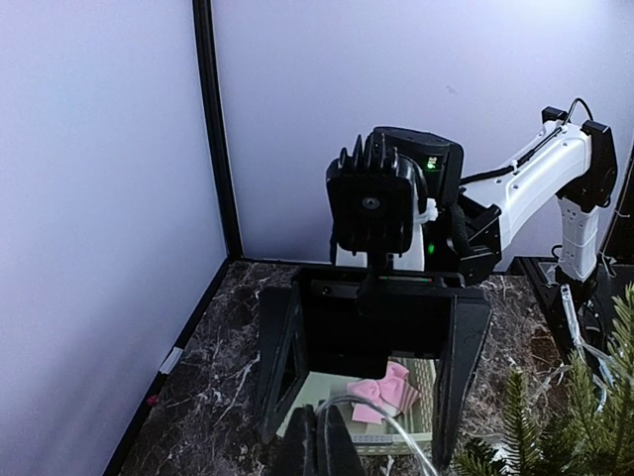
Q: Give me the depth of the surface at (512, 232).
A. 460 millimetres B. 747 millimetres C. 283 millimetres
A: C.
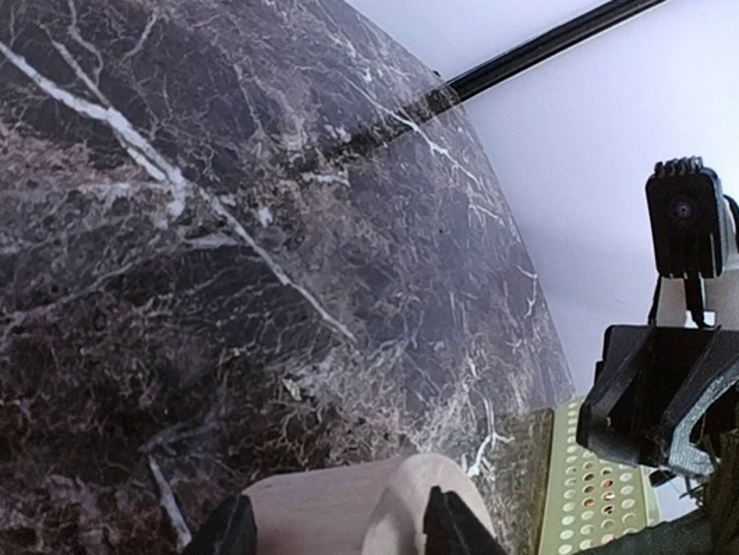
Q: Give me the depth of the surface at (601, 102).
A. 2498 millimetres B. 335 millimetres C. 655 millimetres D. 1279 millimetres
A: C.
